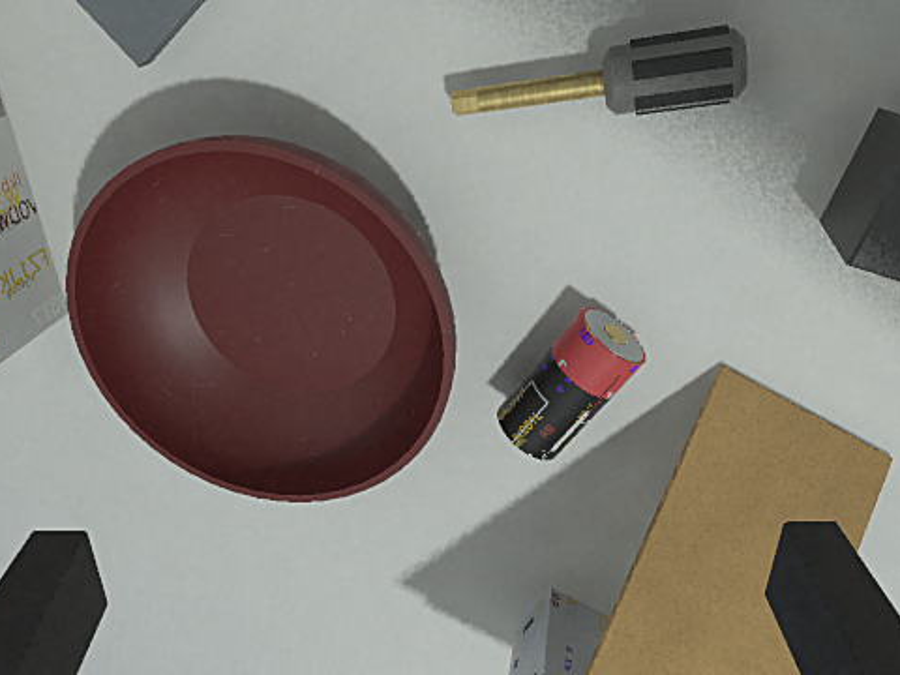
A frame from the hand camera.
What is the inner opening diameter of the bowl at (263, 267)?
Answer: roughly 0.155 metres
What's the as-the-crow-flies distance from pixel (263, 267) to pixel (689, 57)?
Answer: roughly 0.195 metres
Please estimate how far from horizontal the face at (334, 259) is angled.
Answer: roughly 0 degrees
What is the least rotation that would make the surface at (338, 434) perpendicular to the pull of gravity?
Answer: roughly 42 degrees
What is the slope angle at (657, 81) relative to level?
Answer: roughly 9 degrees
